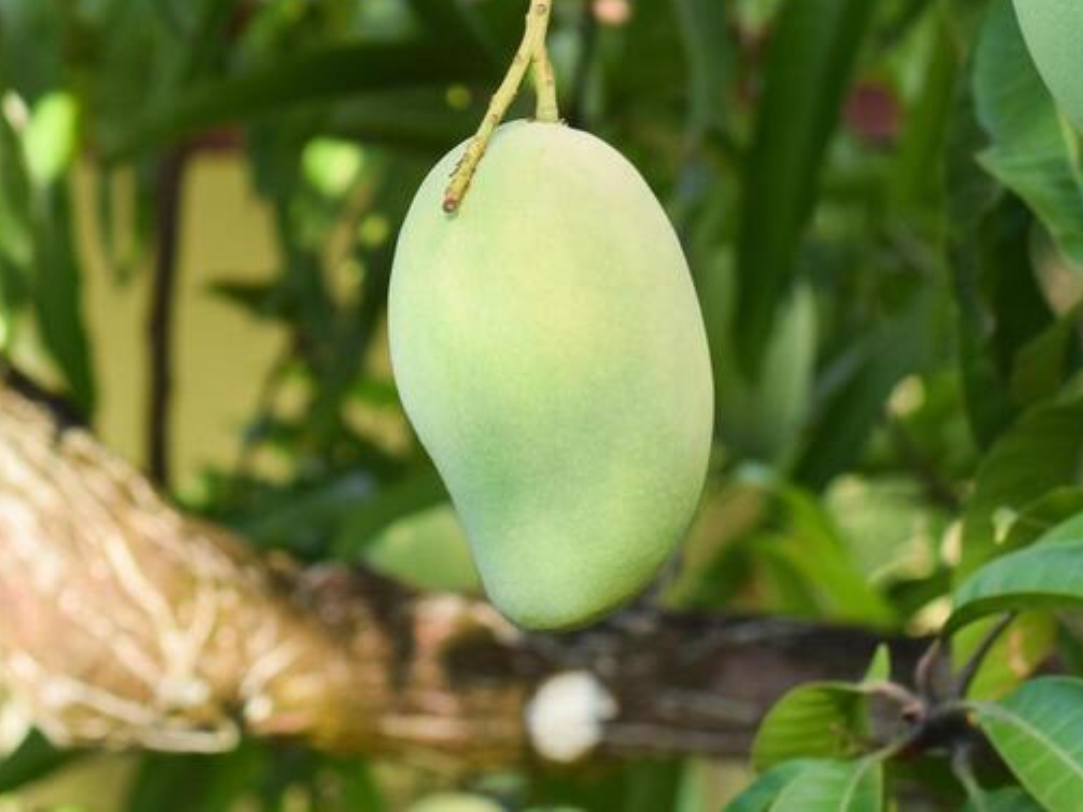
Looking at this photo, what's the depth of the green mango at <554, 371> in cm? No need to be exact. Write numbers in words.

Ninety-six centimetres

Would you say the spot at <435, 291> lies more than 140 centimetres from where the camera is? (yes/no)

No

how far away is the spot at <649, 459> from the camera in this shot
Answer in cm. No need to be exact. Write numbers in words.

Ninety-seven centimetres

Need depth of the spot at <629, 494> from the camera. Answer in cm. No need to be exact. Write numbers in words.

Ninety-seven centimetres

Determine the distance from the green mango at <554, 371> to the spot at <629, 494>. Answer in cm. No need to be exact. Write numbers in words.

Three centimetres

